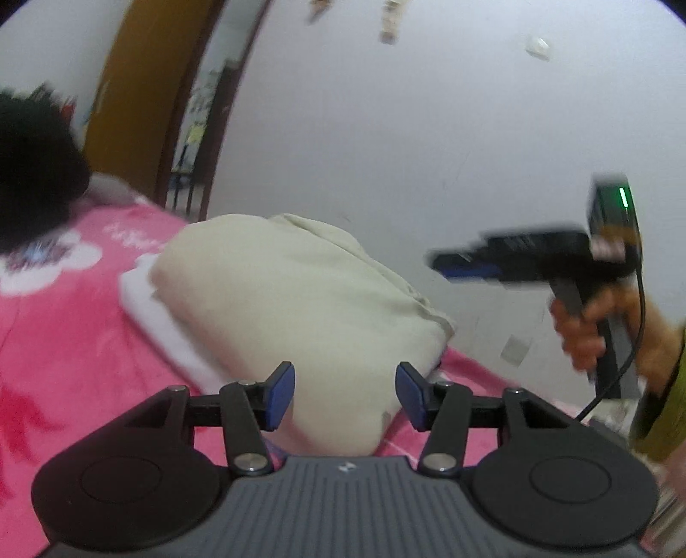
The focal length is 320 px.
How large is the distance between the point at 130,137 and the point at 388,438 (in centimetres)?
219.6

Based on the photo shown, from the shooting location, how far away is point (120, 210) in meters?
0.508

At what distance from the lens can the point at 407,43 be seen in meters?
0.997

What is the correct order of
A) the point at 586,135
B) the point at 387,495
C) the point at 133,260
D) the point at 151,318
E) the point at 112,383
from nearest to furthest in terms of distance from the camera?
the point at 387,495
the point at 112,383
the point at 151,318
the point at 133,260
the point at 586,135

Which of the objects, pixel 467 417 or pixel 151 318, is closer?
pixel 467 417

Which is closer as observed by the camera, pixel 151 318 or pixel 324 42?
pixel 151 318

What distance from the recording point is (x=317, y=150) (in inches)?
51.94

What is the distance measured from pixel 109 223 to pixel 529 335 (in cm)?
121.9

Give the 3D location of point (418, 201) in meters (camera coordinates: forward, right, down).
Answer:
(1.121, 0.268, -0.336)

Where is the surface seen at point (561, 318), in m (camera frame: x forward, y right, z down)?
(0.238, 0.192, 0.023)

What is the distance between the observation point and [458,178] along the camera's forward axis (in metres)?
1.028

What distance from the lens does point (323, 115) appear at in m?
1.268

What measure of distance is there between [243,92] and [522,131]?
1488 millimetres

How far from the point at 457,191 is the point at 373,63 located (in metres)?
0.676

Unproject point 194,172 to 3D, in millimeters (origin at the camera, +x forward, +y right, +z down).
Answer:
(2295, -1243, -990)

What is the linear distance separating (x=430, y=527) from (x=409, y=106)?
1293 millimetres

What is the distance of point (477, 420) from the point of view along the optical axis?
89mm

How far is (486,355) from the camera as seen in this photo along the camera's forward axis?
1076 mm

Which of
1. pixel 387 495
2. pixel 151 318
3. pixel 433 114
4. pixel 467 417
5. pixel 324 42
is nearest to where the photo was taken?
pixel 387 495

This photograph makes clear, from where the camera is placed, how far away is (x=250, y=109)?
1.507m

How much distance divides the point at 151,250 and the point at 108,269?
0.093 meters

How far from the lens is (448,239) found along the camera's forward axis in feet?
3.569
